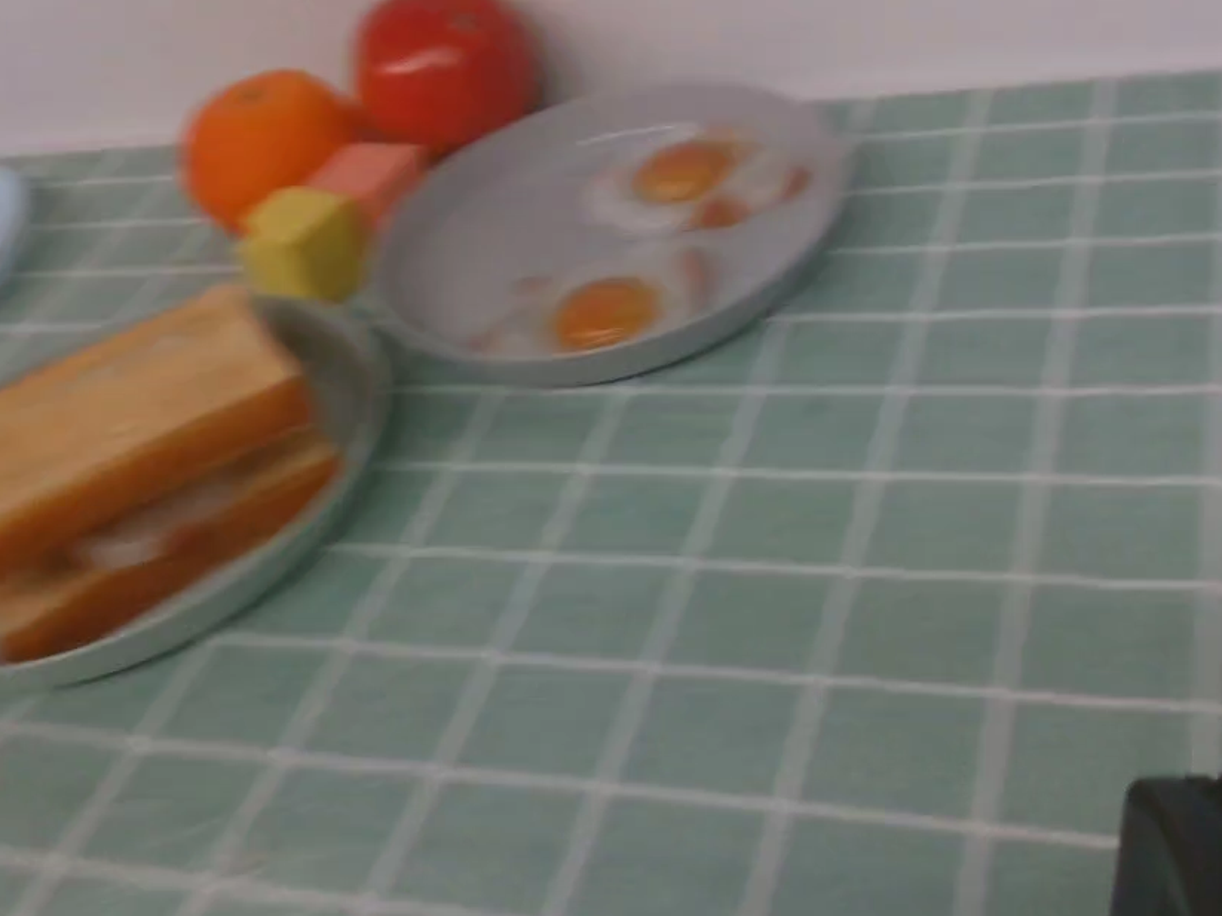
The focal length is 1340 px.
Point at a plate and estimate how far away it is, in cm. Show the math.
Location: (492, 227)
Opposite edges: (376, 300), (848, 171)
Apparent span = sqrt((848 - 376)**2 + (300 - 171)**2) = 489 px
Physical span ~ 18.5 cm
Depth = focal length * physical span / apparent span = 1340 * 18.5 / 489 = 50.7 cm
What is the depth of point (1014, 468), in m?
0.402
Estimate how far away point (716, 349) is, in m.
0.475
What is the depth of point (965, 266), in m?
0.480
